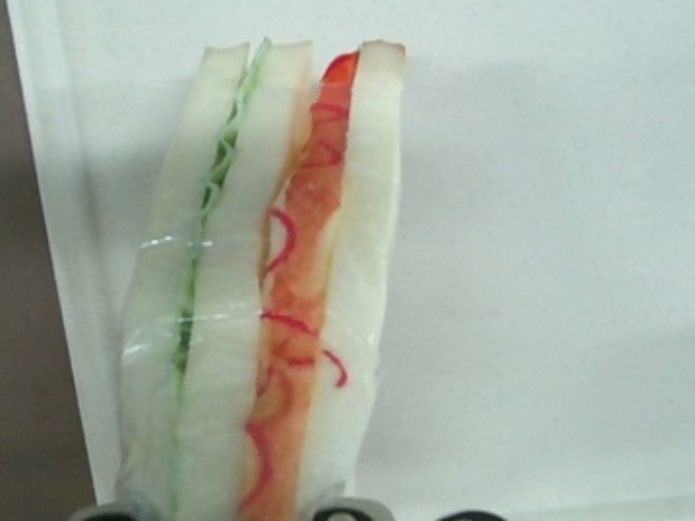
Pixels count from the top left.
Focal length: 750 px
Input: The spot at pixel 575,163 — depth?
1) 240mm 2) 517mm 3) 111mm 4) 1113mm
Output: 1)
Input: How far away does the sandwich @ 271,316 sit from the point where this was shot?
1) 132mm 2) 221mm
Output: 1)
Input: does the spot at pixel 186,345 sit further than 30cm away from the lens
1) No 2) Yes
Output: 1)
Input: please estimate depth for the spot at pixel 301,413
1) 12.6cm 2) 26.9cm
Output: 1)
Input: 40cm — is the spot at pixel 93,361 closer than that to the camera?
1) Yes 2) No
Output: 1)
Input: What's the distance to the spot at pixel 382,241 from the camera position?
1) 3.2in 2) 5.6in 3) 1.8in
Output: 2)
